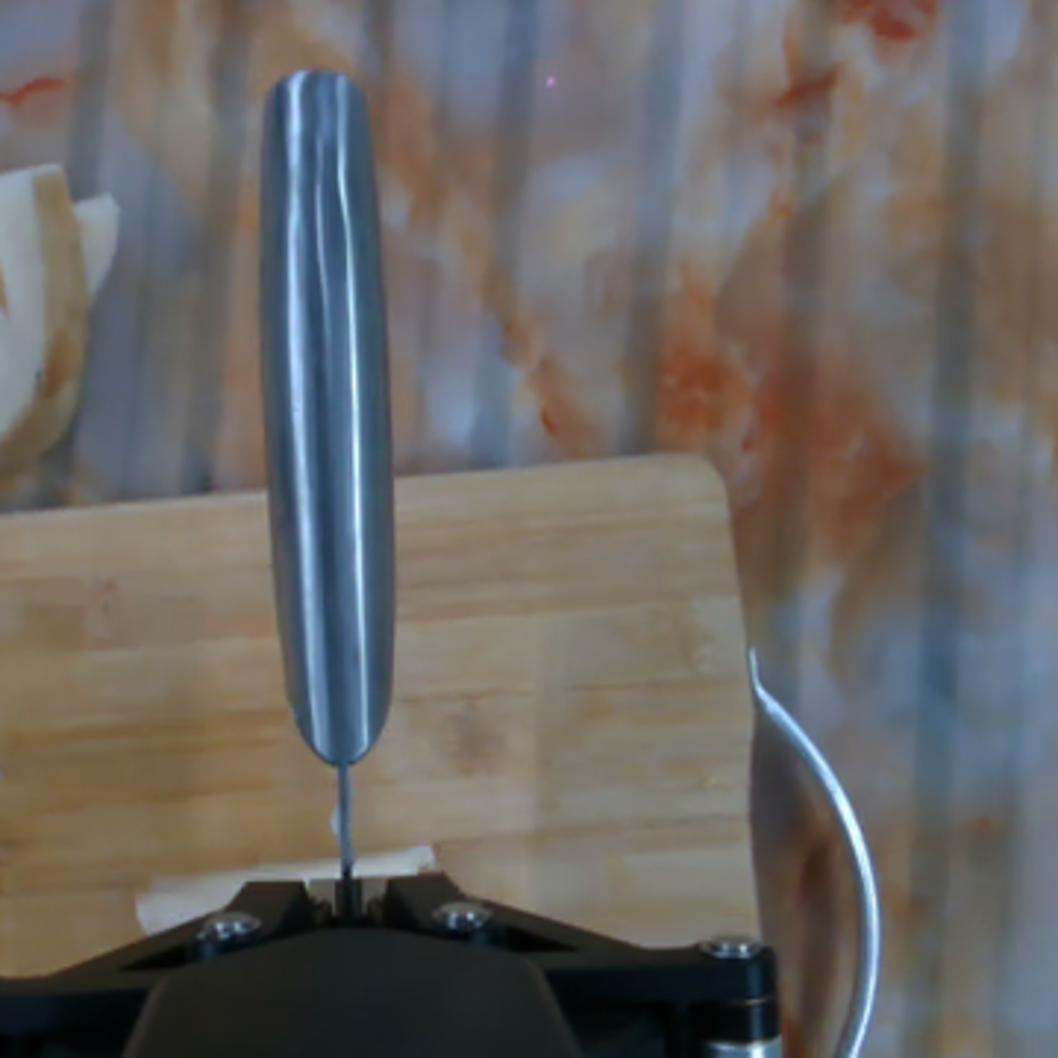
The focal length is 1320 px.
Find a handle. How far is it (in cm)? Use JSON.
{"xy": [324, 298], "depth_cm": 16.0}
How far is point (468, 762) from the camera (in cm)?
33.9
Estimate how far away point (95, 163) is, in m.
0.38
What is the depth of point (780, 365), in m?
0.36
